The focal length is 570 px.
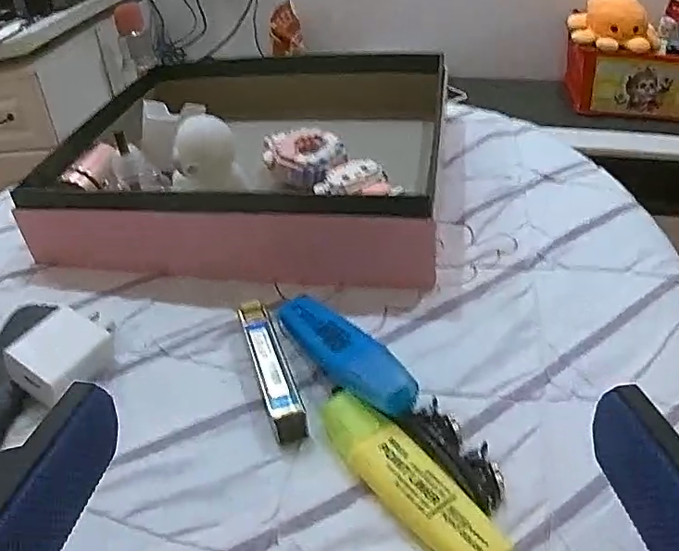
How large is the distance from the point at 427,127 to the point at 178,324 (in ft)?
0.899

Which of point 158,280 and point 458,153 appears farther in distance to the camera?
point 458,153

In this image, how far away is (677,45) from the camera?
108.6 cm

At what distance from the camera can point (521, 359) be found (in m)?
0.268

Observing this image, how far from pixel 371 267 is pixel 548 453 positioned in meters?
0.141

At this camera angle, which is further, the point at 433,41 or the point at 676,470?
the point at 433,41

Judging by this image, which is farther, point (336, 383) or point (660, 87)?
point (660, 87)

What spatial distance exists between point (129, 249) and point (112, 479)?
0.157 meters

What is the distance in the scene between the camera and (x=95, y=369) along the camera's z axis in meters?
0.281

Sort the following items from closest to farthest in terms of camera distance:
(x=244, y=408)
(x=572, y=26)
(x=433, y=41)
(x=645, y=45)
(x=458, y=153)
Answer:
(x=244, y=408), (x=458, y=153), (x=645, y=45), (x=572, y=26), (x=433, y=41)

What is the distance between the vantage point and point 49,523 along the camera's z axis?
0.261 feet

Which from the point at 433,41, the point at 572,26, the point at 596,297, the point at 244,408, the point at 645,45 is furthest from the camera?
the point at 433,41

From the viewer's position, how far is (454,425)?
9.07 inches

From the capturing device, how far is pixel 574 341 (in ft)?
0.894

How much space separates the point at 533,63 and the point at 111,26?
1.058 m

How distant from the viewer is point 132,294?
336 millimetres

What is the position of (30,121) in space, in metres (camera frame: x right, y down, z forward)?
(-0.669, -0.318, 1.072)

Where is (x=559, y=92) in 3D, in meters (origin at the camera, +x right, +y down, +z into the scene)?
(0.533, -0.438, 1.264)

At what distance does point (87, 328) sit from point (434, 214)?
19.6 centimetres

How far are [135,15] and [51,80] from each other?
254 mm

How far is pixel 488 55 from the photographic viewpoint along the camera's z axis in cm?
133.4

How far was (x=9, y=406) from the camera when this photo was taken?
26.0 cm

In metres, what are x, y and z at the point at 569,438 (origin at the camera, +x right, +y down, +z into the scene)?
(0.100, 0.073, 0.230)
